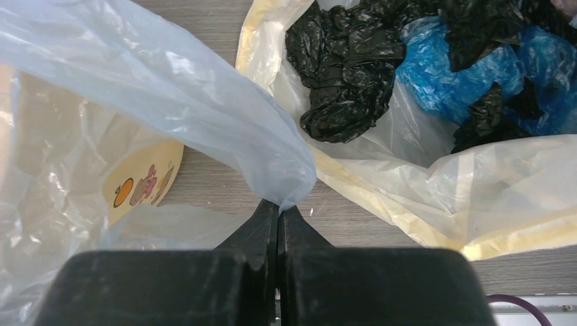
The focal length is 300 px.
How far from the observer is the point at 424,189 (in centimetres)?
22.3

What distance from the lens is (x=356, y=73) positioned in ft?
0.842

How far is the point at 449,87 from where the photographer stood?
294 millimetres

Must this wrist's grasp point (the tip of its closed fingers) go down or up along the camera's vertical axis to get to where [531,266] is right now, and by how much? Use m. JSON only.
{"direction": "down", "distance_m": 0.097}

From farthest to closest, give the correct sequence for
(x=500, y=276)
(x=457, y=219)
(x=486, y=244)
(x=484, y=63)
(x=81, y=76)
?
(x=500, y=276) → (x=484, y=63) → (x=457, y=219) → (x=486, y=244) → (x=81, y=76)

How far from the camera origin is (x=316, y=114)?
0.881ft

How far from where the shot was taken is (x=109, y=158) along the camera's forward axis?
0.162 m

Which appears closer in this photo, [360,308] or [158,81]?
[360,308]

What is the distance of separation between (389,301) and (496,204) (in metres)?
0.216

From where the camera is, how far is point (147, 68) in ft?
0.368

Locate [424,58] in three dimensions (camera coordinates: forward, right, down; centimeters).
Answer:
(28.9, 13.8, -10.7)

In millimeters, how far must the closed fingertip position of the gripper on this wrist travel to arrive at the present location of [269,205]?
25

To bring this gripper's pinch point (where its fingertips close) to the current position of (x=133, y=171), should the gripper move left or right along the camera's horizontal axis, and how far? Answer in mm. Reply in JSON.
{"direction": "left", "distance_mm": 94}

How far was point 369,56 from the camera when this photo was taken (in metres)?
0.255

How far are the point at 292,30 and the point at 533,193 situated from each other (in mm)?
240

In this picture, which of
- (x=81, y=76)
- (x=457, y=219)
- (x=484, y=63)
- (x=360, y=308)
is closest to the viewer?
(x=360, y=308)

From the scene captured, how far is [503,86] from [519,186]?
0.111m

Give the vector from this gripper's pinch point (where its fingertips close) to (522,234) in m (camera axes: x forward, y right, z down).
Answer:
(0.004, 0.128, 0.018)

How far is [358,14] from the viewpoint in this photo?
0.271 metres

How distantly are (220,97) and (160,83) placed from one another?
0.023 m

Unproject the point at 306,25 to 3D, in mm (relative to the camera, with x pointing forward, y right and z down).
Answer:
(282, 21, -136)

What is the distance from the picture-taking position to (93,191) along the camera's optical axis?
157 mm

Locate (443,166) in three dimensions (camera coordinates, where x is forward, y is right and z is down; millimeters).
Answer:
(215, 117, 0)

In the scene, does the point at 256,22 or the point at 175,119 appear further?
the point at 256,22

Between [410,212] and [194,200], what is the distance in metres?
0.216

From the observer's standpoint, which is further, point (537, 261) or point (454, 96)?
point (537, 261)

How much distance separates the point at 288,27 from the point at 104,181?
227 millimetres
